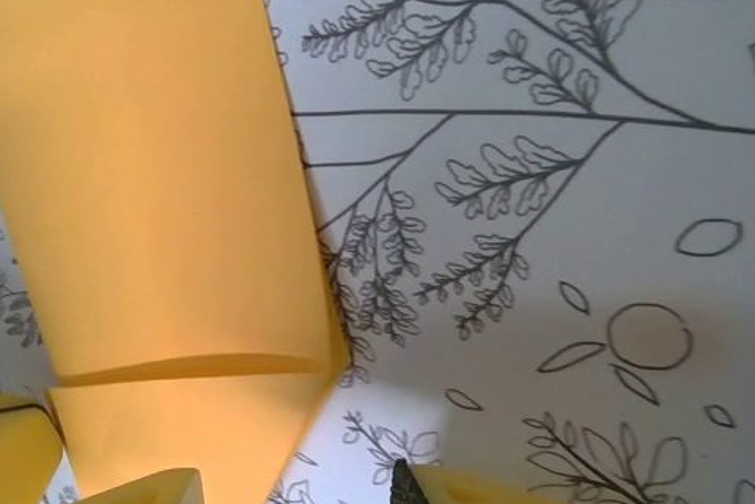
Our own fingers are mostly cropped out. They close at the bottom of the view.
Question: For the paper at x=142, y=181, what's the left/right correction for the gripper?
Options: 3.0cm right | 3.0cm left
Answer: 3.0cm left

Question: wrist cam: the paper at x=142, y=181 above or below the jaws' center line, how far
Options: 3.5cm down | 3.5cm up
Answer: 3.5cm up

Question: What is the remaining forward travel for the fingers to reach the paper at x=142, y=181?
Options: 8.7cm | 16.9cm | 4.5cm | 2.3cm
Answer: 4.5cm

